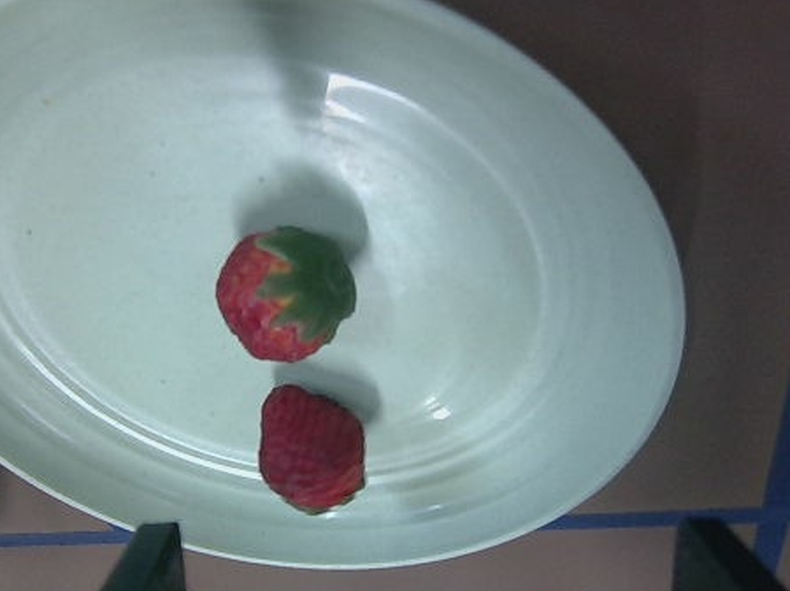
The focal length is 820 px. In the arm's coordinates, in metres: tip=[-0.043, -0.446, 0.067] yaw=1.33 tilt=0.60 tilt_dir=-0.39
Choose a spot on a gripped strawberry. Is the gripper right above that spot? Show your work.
Gripped strawberry: pixel (313, 448)
Where the gripper would land: (444, 299)
Error right in the picture ~ -0.033 m
Error up in the picture ~ -0.044 m
Picture right, in the arm's axes = (cos(yaw), sin(yaw)) = (cos(1.33), sin(1.33)) = (0.238, 0.971)
Picture up, in the arm's axes = (-sin(yaw), cos(yaw)) = (-0.971, 0.238)
Move = error right * picture right + error up * picture up = -0.033 * (0.238, 0.971) + (-0.044) * (-0.971, 0.238) = (0.035, -0.043) m
New position = tip + move = (-0.043, -0.446) + (0.035, -0.043) = (-0.008, -0.489) m
Length of the move = sqrt(0.035**2 + (-0.043)**2) = 0.055 m
Lined up (within 0.02 m)? 0.055 >= 0.02, so no
